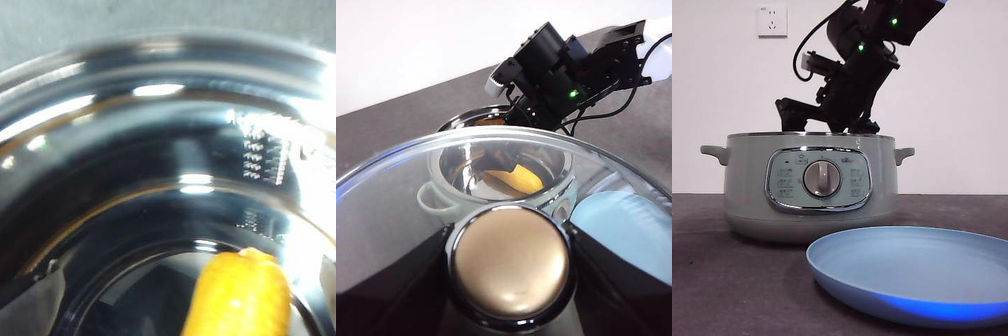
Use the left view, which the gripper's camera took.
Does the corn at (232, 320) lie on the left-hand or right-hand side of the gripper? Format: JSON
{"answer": "right"}
